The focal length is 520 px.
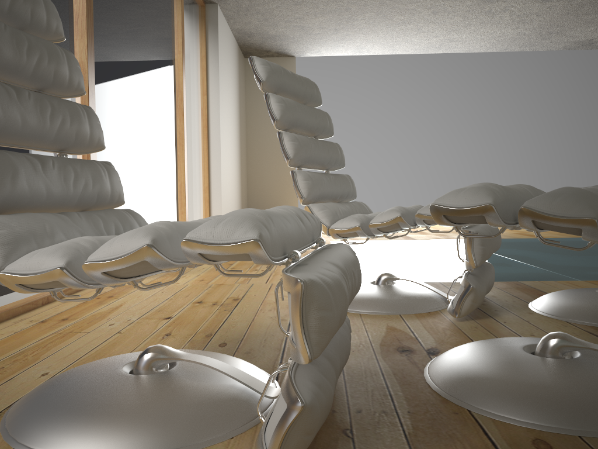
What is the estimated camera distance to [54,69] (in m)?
1.25

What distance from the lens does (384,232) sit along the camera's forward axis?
186cm

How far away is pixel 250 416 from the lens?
956 mm

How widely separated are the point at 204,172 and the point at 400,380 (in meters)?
4.39

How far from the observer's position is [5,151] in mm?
1005

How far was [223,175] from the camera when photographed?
5.56 metres

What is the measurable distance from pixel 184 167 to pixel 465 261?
3.17 meters

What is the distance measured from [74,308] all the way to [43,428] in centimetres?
120

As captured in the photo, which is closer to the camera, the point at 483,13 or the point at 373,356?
the point at 373,356

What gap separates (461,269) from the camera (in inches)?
114

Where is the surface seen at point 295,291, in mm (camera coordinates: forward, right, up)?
(737, -5, -117)

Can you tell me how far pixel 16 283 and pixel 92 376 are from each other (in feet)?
1.01

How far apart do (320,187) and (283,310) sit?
1.59ft

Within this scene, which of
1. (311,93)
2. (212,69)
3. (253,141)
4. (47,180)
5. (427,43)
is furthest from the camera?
(253,141)

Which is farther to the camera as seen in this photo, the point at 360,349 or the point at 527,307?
the point at 527,307

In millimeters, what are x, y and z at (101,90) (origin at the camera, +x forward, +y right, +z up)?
(2741, -1047, 624)

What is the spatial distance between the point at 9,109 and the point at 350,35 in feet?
19.6

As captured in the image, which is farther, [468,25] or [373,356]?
[468,25]

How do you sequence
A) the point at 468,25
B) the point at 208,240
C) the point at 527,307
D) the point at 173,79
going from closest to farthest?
1. the point at 208,240
2. the point at 527,307
3. the point at 173,79
4. the point at 468,25

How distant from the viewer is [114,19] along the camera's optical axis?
2945 millimetres

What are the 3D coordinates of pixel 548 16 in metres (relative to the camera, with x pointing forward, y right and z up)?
(5.94, 2.86, 2.21)

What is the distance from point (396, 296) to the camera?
1.90 metres

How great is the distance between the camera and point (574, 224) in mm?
862
